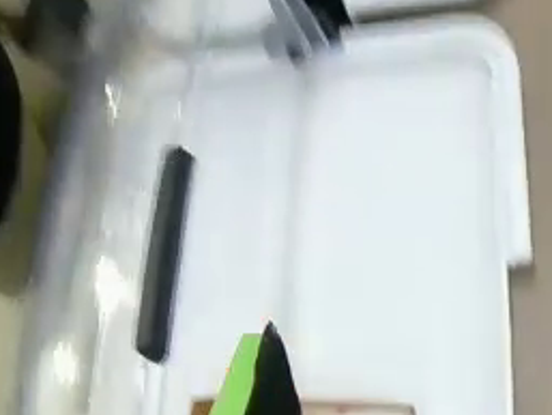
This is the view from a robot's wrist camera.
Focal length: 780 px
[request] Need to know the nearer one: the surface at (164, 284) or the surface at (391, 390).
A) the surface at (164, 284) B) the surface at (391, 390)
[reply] A) the surface at (164, 284)
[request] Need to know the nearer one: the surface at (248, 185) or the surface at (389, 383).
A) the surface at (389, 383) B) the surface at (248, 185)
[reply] A) the surface at (389, 383)
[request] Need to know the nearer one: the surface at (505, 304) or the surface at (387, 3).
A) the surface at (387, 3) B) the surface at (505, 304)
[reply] B) the surface at (505, 304)
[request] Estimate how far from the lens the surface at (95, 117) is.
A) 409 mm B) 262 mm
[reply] A) 409 mm
